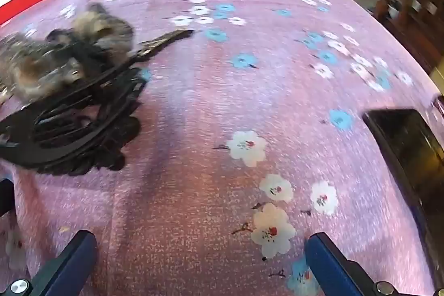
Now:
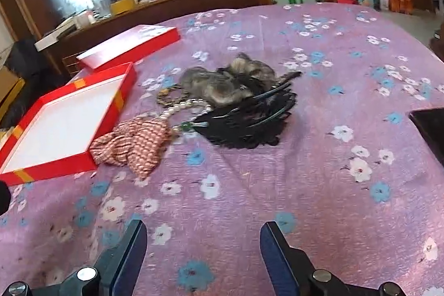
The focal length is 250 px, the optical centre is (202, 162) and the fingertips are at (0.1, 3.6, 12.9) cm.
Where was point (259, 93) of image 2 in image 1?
[94, 74]
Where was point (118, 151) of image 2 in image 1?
out of view
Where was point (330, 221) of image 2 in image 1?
out of view
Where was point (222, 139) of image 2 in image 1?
[28, 162]
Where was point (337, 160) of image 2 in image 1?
[230, 209]
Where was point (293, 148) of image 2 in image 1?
[147, 180]
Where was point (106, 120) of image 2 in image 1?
out of view
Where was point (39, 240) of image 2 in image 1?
out of view
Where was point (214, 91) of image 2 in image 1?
[23, 73]
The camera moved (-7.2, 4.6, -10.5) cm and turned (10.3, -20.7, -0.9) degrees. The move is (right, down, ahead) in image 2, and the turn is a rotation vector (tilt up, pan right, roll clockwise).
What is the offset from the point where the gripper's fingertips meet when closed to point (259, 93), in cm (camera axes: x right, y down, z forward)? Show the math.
In image 1: (94, 74)
Lens distortion: too large to triangulate
Estimated depth ~ 25.7 cm
Right of the camera ~ 6.0 cm
Down from the camera ~ -7.3 cm
From the fingertips = (right, down, depth) - fingertips = (6.0, -7.3, 25.7) - (0.1, 3.6, 12.9) = (5.9, -10.9, 12.8) cm
Would the fingertips close on that exact spot? no
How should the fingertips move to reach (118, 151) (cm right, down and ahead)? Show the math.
In image 1: out of view, so can't triangulate
Estimated depth ~ 27.2 cm
Right of the camera ~ -9.6 cm
Down from the camera ~ -1.2 cm
From the fingertips = (right, down, depth) - fingertips = (-9.6, -1.2, 27.2) - (0.1, 3.6, 12.9) = (-9.7, -4.8, 14.3) cm
Would the fingertips close on that exact spot? no
